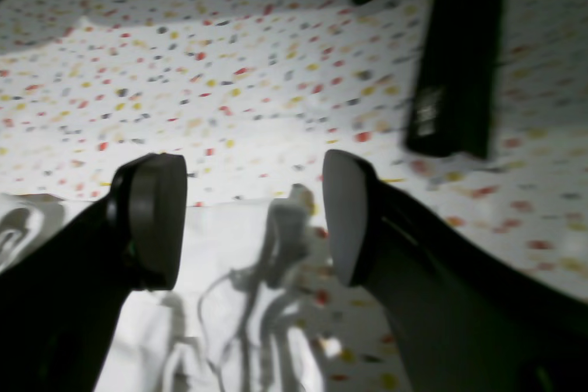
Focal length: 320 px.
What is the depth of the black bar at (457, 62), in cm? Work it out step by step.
True size ≈ 7.4 cm
Opposite edges: (421, 59), (495, 67)
Size in pixels = sqrt((495 - 421)^2 + (67 - 59)^2) = 74 px
Distance = focal length * true size / size in pixels = 320 * 7.4 / 74 = 32.0 cm
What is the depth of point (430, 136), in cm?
30.8
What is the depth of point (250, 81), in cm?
39.7
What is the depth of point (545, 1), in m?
0.355
